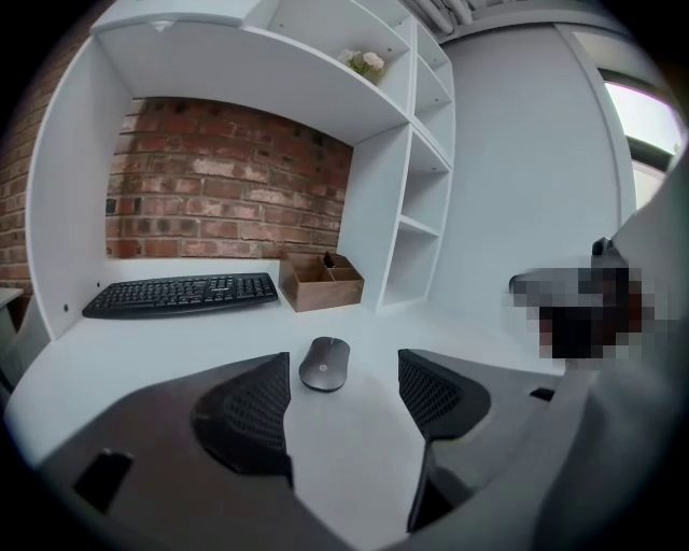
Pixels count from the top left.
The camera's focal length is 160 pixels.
The point at column 234, row 331 is more remote from the camera than the point at column 423, row 403 by 7 inches.
The range from the camera to the mouse at column 325, row 363 is 8 inches.
The distance from the camera to the point at column 237, row 159 is 14 inches.
Checking the point at column 378, row 154 against the point at column 222, row 327, the one with less depth is the point at column 222, row 327.
Relative to the camera, the point at column 446, row 153 sits at a depth of 17 inches.
